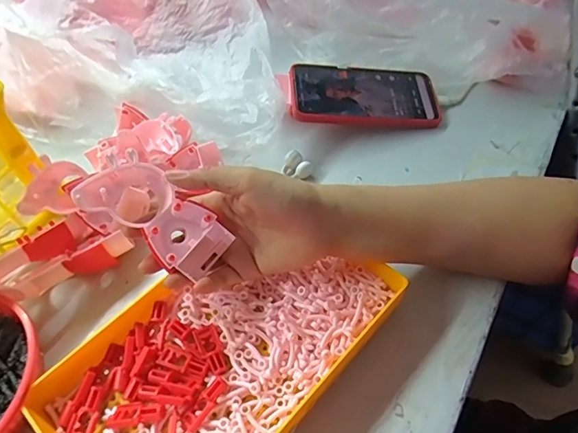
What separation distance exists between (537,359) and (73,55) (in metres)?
1.04

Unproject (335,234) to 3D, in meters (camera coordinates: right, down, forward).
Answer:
(0.034, 0.013, 0.318)

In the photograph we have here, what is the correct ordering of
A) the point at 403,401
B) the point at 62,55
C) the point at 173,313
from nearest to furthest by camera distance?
the point at 403,401, the point at 173,313, the point at 62,55

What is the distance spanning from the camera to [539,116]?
1.501ft

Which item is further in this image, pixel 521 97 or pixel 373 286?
pixel 521 97

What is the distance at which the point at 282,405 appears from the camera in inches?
11.93

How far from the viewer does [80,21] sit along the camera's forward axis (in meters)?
0.46

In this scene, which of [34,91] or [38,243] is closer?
[38,243]

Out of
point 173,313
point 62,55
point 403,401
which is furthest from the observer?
point 62,55

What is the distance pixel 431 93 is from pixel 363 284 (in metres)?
0.26

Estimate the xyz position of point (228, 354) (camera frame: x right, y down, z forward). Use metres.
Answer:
(-0.045, 0.103, 0.325)

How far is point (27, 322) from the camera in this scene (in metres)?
0.33

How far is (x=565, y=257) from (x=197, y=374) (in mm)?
288

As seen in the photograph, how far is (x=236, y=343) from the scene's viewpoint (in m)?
0.32

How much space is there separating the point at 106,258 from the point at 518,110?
44.2 cm

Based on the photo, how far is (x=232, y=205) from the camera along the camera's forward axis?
32.6cm

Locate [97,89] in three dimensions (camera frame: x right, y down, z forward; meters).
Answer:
(-0.202, -0.134, 0.469)

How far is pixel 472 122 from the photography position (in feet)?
1.52

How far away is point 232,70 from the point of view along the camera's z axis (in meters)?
0.50

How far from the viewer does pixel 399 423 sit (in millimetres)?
304

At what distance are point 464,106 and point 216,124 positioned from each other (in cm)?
27.3

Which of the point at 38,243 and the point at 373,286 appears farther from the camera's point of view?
the point at 38,243

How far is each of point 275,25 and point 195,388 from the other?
455 mm
